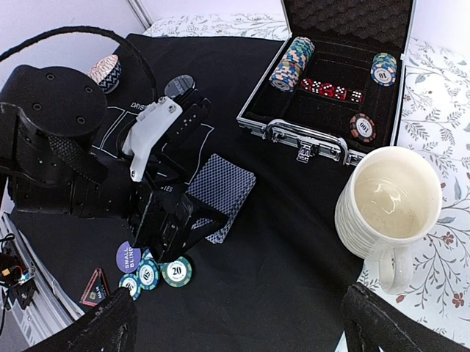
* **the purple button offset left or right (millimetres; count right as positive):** -152
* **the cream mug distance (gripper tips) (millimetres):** 236
